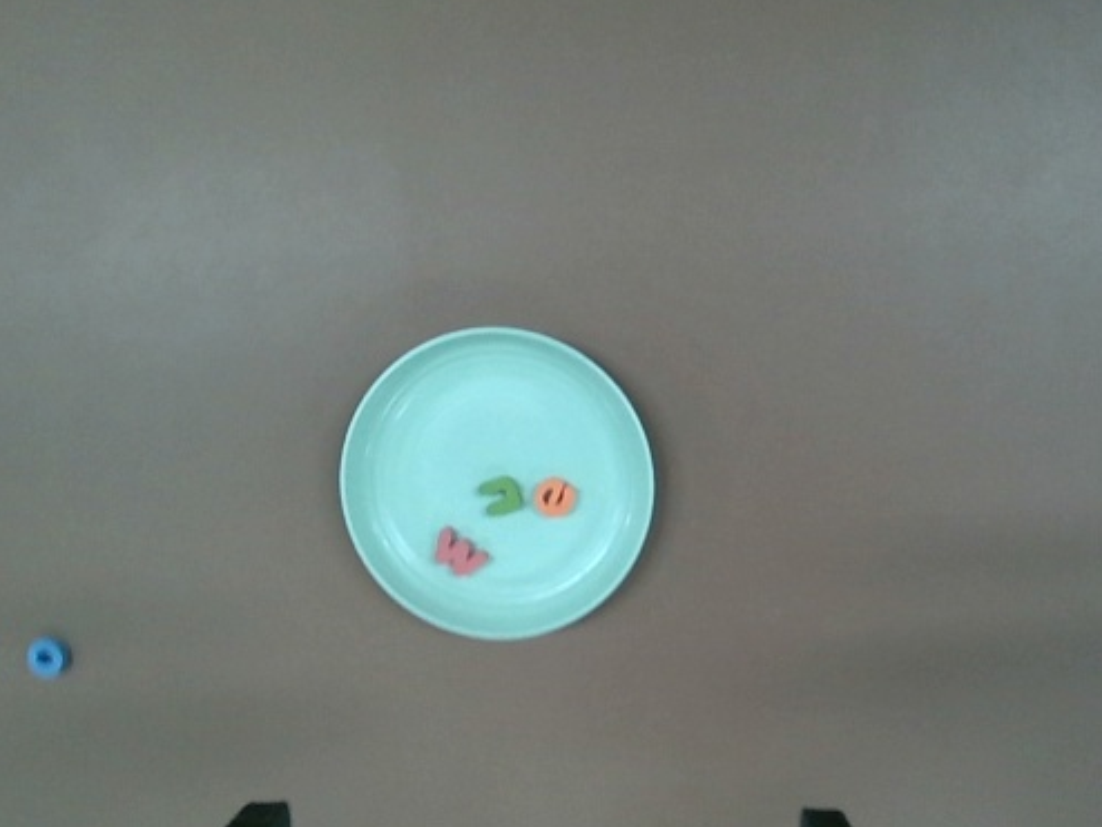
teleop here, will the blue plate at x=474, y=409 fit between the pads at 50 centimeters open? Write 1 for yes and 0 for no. 1
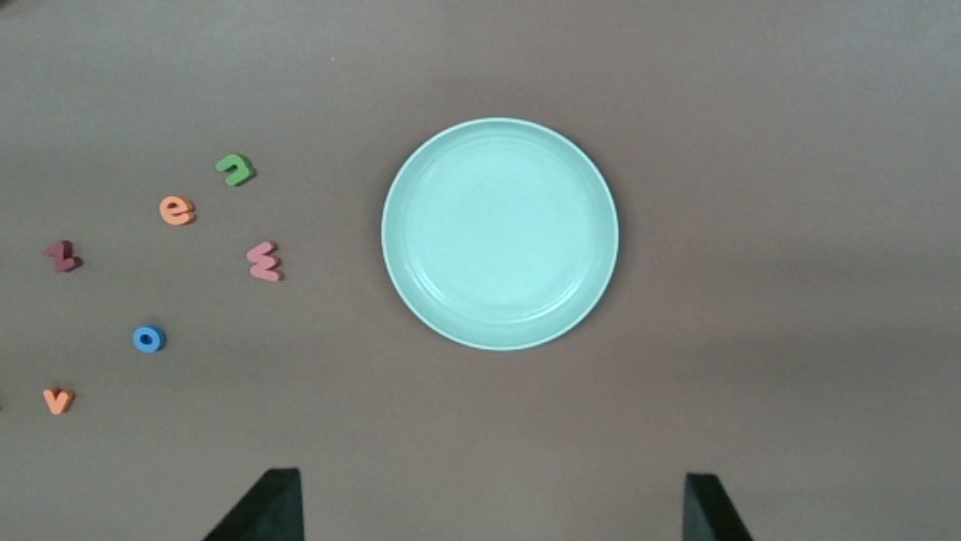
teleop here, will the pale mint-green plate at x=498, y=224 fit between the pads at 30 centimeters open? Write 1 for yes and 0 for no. 1
